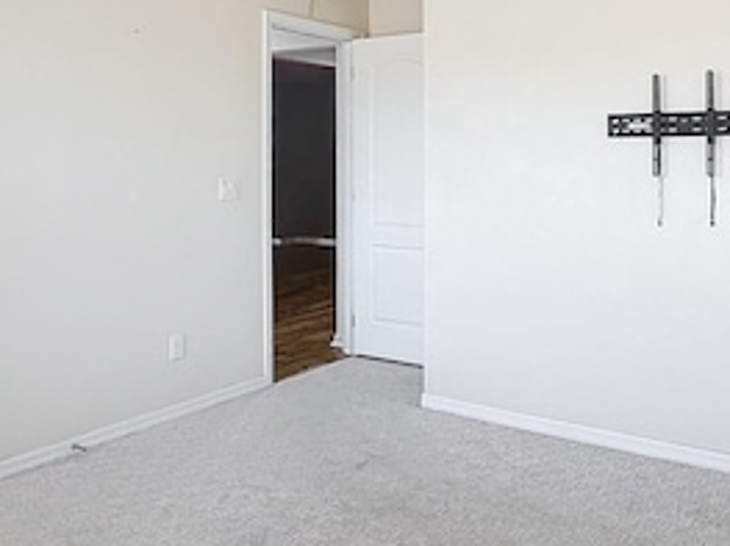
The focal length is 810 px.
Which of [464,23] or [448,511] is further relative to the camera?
[464,23]

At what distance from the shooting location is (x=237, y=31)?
435 cm

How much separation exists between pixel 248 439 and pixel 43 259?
3.96 ft

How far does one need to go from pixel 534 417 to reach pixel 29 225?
2.40 meters

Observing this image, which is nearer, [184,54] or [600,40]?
[600,40]

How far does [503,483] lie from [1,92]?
257cm

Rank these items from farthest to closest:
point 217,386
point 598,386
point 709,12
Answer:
point 217,386, point 598,386, point 709,12

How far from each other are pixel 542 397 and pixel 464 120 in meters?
1.39

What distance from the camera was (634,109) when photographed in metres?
3.39

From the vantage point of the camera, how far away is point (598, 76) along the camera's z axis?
137 inches

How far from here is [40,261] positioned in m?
3.68

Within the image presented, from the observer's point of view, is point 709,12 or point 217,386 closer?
point 709,12

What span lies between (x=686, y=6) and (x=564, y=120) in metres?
0.74

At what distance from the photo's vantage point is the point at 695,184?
10.7 feet

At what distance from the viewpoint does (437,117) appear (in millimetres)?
4078

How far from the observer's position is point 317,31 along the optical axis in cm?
485

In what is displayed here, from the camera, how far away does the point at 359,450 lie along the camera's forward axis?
12.4ft

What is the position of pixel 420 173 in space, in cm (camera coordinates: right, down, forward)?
(35, -63, 495)

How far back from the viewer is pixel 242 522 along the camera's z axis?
3.13 m

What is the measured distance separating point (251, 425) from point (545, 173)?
1.86m

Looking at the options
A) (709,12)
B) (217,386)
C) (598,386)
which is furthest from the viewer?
(217,386)

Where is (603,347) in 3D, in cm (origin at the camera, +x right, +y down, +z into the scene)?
(108, 32, 364)

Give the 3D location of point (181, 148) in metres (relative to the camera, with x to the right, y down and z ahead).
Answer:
(-0.90, -0.65, 4.18)
